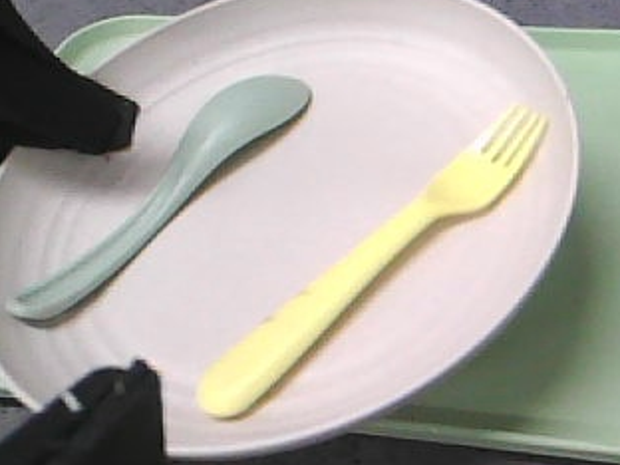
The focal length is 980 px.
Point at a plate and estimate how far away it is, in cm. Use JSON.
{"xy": [410, 66], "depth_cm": 41.2}
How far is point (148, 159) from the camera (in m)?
0.398
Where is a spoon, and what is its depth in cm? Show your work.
Pixel: (259, 104)
Edges: (15, 315), (287, 77)
Size in pixels = √((287 - 15)² + (315 - 77)²) = 361 px
Actual size ≈ 14.3 cm
Depth = focal length × actual size / size in pixels = 980 × 14.3 / 361 = 38.8 cm
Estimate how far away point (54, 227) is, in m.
0.373
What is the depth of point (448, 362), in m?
0.285
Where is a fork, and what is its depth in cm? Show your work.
Pixel: (485, 169)
Edges: (206, 410), (543, 120)
Size in pixels = √((543 - 206)² + (410 - 120)²) = 445 px
Actual size ≈ 15.7 cm
Depth = focal length × actual size / size in pixels = 980 × 15.7 / 445 = 34.6 cm
